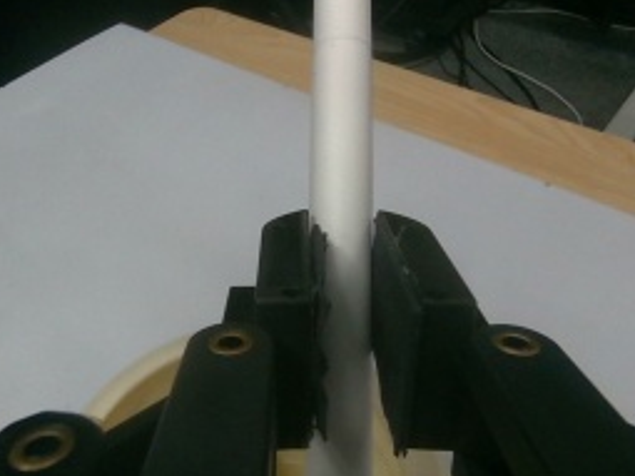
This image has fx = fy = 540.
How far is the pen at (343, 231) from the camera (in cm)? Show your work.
Real span: about 1.1 cm
Edge pixels: (309, 231), (368, 232)
Span in pixels = sqrt((368 - 309)^2 + (232 - 231)^2) = 59 px
Distance from the camera = focal length * real span / span in pixels = 540 * 1.1 / 59 = 10.1 cm
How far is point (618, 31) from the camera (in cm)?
163.2
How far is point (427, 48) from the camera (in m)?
1.585
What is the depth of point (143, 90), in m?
0.423
